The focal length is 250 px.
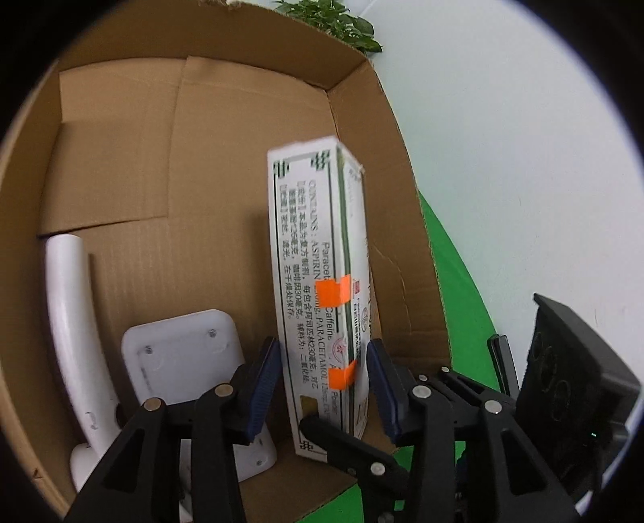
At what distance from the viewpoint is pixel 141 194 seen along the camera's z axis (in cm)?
10.2

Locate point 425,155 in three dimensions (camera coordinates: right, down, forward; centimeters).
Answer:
(26.6, -32.5, 55.5)

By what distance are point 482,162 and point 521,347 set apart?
0.43 m

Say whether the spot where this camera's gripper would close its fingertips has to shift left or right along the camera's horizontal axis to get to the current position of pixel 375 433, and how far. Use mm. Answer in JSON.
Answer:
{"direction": "right", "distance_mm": 35}

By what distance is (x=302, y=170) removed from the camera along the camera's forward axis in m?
0.10

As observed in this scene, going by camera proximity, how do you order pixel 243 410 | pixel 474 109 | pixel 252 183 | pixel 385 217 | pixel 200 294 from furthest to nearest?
pixel 474 109 > pixel 385 217 > pixel 252 183 > pixel 200 294 > pixel 243 410

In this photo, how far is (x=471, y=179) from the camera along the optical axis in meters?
0.47

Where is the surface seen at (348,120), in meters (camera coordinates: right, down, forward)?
(0.026, -0.172, 0.228)

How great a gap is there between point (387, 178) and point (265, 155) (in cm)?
11.4

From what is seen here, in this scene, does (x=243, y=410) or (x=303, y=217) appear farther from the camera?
(x=303, y=217)

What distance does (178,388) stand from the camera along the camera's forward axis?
0.09 m

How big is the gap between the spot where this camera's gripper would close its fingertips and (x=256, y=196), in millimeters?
99

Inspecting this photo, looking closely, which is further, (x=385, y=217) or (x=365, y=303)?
(x=385, y=217)

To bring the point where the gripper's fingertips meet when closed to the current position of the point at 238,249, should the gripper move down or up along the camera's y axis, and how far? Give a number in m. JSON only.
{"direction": "up", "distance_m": 0.052}

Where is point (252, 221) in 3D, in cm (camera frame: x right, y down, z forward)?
(-4.4, -3.5, 14.4)

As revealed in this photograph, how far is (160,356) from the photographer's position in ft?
0.27

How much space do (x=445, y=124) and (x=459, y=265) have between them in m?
0.37

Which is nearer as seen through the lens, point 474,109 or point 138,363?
point 138,363

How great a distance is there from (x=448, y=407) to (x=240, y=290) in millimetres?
117

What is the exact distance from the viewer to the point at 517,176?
380mm

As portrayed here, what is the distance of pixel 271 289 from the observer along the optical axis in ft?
0.48

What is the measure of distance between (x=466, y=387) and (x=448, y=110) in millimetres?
647

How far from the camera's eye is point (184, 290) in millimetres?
114

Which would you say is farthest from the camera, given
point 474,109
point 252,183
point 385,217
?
point 474,109

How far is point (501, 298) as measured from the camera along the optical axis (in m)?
0.46

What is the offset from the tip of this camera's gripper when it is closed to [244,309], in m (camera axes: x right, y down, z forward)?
(-0.045, -0.018, 0.004)

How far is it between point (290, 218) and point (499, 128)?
590 mm
